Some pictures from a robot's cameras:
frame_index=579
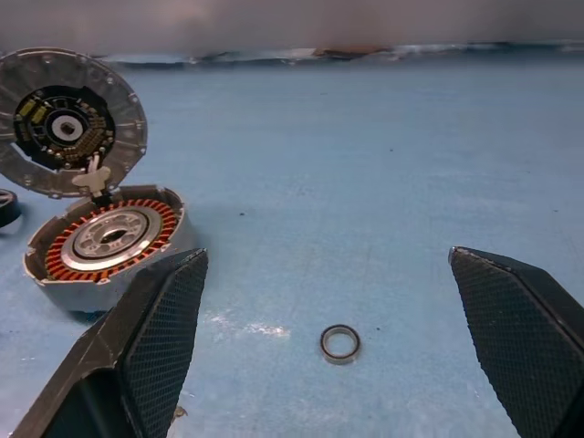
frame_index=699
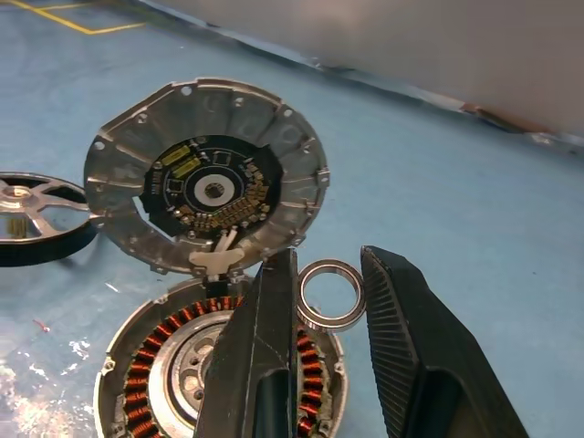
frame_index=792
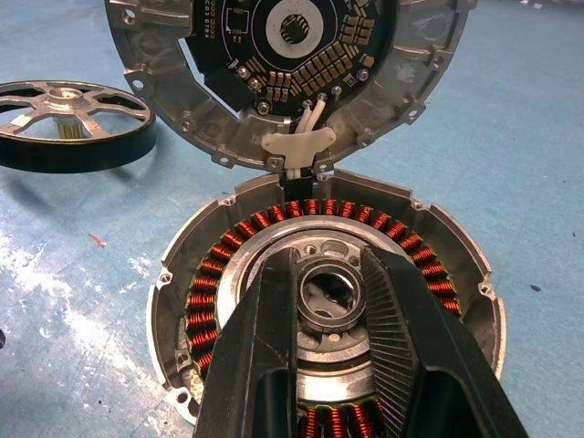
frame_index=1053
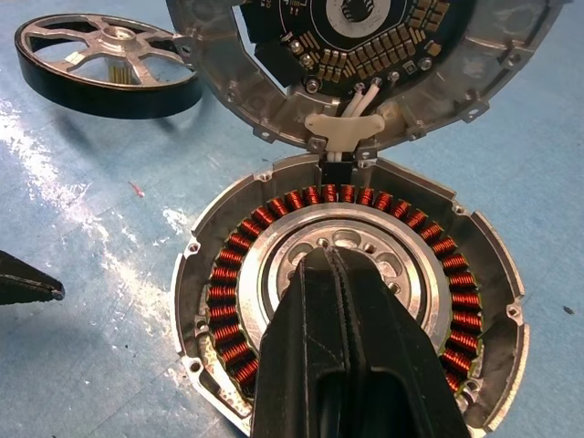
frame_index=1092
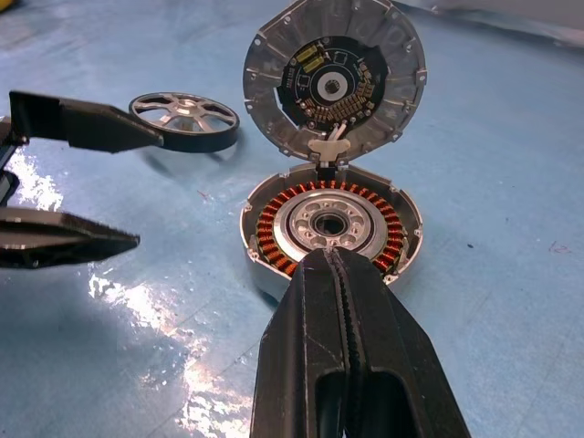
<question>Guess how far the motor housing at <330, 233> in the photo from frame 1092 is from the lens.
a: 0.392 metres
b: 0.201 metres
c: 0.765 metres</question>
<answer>b</answer>
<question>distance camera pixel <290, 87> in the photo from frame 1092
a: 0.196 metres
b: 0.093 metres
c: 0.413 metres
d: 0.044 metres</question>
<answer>a</answer>
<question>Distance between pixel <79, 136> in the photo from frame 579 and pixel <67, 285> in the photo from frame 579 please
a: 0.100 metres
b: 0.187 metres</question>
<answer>a</answer>
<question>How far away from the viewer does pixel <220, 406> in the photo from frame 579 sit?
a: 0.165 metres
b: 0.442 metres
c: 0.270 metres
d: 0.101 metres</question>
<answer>a</answer>
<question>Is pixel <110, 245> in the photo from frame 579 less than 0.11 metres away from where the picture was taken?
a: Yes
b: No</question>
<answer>b</answer>
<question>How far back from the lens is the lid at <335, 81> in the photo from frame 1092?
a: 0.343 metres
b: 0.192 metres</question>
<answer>b</answer>
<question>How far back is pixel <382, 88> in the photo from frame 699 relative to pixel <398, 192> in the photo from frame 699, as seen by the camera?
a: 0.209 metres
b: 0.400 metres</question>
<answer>a</answer>
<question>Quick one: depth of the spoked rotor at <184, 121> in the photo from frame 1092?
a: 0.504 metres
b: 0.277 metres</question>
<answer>b</answer>
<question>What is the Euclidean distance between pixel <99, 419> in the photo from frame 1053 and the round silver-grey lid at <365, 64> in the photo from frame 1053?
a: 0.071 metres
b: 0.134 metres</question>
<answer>b</answer>
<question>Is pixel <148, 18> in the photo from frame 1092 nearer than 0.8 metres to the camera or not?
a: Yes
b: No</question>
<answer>a</answer>
